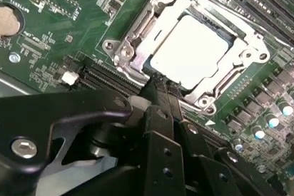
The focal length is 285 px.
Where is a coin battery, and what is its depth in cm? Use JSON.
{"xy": [4, 20], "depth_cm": 18.4}
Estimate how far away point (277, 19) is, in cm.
18.5
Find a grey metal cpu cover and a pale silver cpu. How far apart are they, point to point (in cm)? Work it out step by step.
Grey metal cpu cover: at (238, 58), depth ~ 19.9 cm
Pale silver cpu: at (188, 48), depth ~ 18.9 cm
Gap across the image ~ 3.8 cm
Depth gap = 19.9 - 18.9 = 1.0 cm
Distance = sqrt(gap across the image**2 + depth gap**2) = sqrt(3.8**2 + 1.0**2) = 3.9 cm
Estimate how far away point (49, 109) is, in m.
0.088
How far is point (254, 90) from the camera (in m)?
0.215
